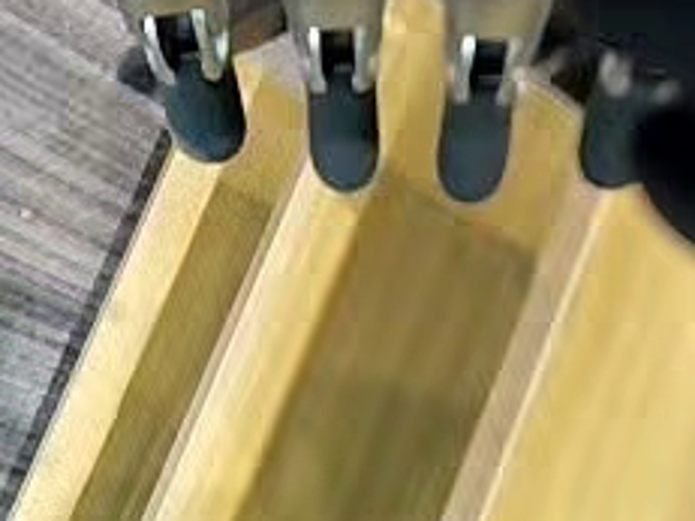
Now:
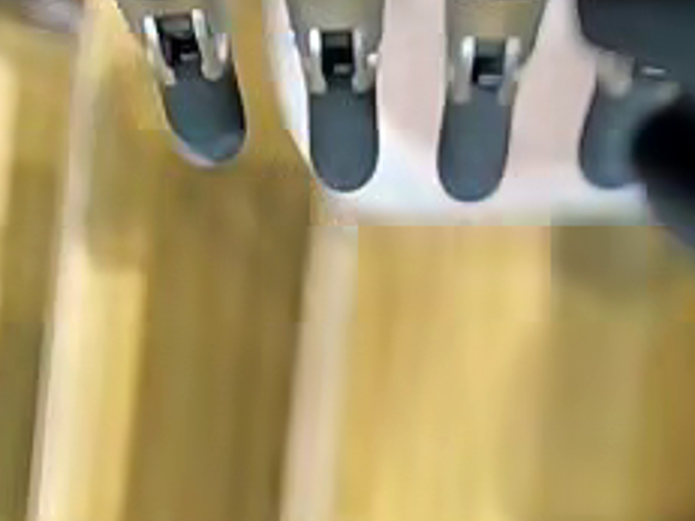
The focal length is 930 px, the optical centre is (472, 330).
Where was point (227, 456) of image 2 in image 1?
[352, 475]
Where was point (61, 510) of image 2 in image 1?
[190, 477]
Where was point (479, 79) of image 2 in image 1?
on the gripper
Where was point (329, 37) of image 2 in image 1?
on the gripper
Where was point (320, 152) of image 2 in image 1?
on the gripper
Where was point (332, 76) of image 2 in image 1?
on the gripper
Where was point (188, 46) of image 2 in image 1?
on the gripper
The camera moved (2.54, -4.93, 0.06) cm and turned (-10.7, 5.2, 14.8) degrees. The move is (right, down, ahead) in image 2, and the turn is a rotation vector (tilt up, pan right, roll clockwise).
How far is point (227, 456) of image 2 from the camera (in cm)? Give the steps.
Match in image 1: (352, 475)
Lens distortion: small
Without the rotation = (352, 475) rotated by (10.7, -5.2, -14.8) degrees = (287, 339)
Disparity in y = 339 - 456 = -117 px
Pixels from centre = 339 - 330 = 9 px
Depth = (focal length · move down - pixels from centre · move ahead) / disparity = (930 · (-4.93) - 9 · 0.06) / (-117) = (-4584.9 - 0.54) / (-117) = -4585.44 / (-117) = 39.2 cm
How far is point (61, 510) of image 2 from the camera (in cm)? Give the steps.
Match in image 1: (190, 477)
Lens distortion: small
Without the rotation = (190, 477) rotated by (10.7, -5.2, -14.8) degrees = (128, 384)
Disparity in y = 384 - 510 = -126 px
Pixels from centre = 384 - 330 = 54 px
Depth = (focal length · move down - pixels from centre · move ahead) / disparity = (930 · (-4.93) - 54 · 0.06) / (-126) = (-4584.9 - 3.24) / (-126) = -4588.14 / (-126) = 36.4 cm
